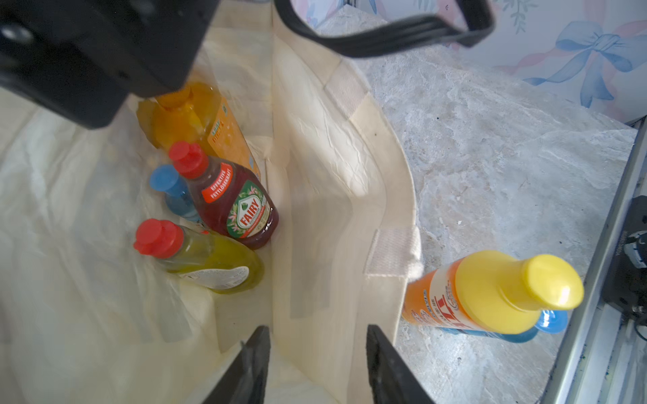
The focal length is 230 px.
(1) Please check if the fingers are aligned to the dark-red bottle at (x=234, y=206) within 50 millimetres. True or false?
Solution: false
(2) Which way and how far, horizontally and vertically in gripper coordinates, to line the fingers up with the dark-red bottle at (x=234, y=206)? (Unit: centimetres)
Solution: left by 10.1 centimetres, then down by 3.5 centimetres
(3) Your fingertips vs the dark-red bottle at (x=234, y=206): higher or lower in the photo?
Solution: lower
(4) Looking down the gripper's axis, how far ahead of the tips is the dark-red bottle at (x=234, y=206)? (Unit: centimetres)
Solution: 17.9 centimetres
